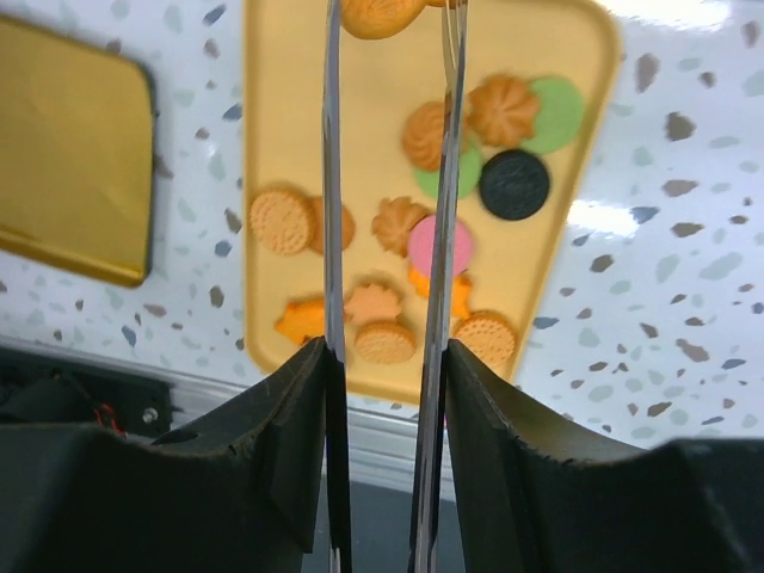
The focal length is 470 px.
(1) The gripper is over the orange cookie at [282, 221] and must go to the orange swirl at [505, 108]. Which way across the image should it move, left or right? Format: JSON
Solution: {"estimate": "right"}
(2) If the gripper pushed the orange cookie at [282, 221] sideways away from itself, which way would the orange cookie at [282, 221] slide, left or right, from the camera's view? Format: JSON
Solution: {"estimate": "left"}
(3) From the camera's view, to sweep the orange swirl away from the gripper, do you sweep to the right? Format: JSON
Solution: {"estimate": "yes"}
(4) Measuring distance in pixels from the image's bottom edge, which of the orange swirl or the orange cookie at [282, 221] is closer? Format: JSON
Solution: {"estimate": "the orange cookie"}
(5) Viewed upside down, would the orange swirl look lower in the photo than the orange cookie at [282, 221]? Format: JSON
Solution: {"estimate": "yes"}
(6) If this photo were cropped to just its right half, would most of the black cookie at [513, 184] survive the crop? Format: JSON
Solution: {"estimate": "yes"}
